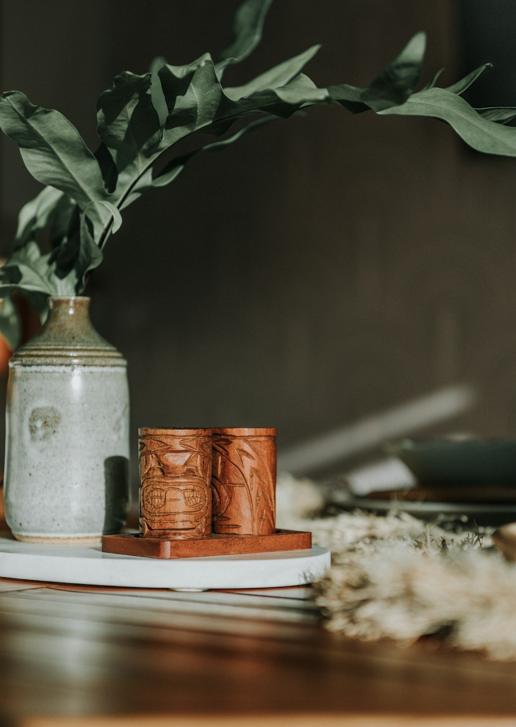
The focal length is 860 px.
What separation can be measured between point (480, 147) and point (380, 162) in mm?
2369

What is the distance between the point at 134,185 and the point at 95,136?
274 cm

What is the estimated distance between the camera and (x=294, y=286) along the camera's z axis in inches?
122

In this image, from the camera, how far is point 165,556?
0.68 metres

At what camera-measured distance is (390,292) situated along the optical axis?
9.72 feet

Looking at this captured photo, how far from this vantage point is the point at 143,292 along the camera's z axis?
338cm

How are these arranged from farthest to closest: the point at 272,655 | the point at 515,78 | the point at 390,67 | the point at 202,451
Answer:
1. the point at 515,78
2. the point at 202,451
3. the point at 390,67
4. the point at 272,655

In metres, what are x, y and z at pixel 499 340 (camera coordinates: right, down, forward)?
(0.79, -0.08, 2.81)

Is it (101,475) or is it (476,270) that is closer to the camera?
(101,475)

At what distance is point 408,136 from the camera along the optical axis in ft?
9.74

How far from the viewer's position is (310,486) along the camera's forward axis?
1.16 meters

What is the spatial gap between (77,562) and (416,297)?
7.75 ft

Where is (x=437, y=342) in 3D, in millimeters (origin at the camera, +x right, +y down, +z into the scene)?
(605, -71, 2896)

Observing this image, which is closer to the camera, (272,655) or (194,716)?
(194,716)

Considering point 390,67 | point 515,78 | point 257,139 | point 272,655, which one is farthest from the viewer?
point 257,139

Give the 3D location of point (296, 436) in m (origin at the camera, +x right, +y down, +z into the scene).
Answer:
(0.14, 0.26, 3.07)

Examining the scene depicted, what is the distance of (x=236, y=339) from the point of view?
10.5 feet

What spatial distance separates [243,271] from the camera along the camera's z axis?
3.20m

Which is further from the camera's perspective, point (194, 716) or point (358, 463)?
point (358, 463)

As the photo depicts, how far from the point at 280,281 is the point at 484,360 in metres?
0.78

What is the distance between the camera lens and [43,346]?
85cm

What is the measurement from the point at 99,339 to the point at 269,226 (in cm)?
235

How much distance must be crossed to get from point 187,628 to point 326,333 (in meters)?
2.55
